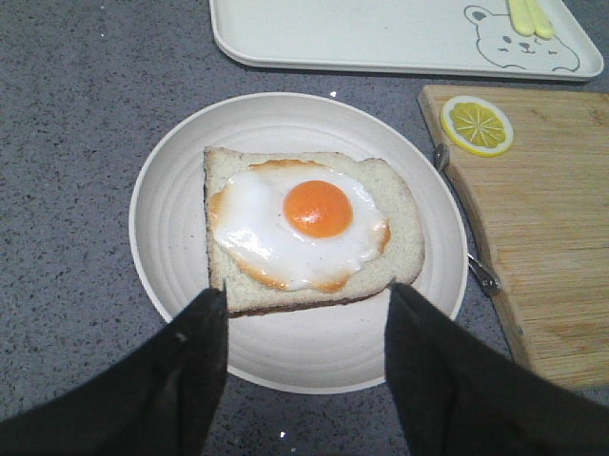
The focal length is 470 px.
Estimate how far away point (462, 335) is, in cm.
8.9
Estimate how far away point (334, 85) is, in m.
0.379
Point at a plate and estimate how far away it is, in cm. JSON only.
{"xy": [326, 351], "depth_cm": 25.4}
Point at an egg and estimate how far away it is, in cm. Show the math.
Position in the image: (297, 222)
Endpoints: (247, 169), (348, 277)
Apparent span = √((348 − 247)² + (277 − 169)²) = 148 px
Actual span ≈ 8.9 cm
Distance from the camera = focal length × actual span / apparent span = 470 × 8.9 / 148 = 28.3 cm
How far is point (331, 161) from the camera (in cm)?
30.4
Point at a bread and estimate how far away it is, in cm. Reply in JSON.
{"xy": [398, 263], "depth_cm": 28.0}
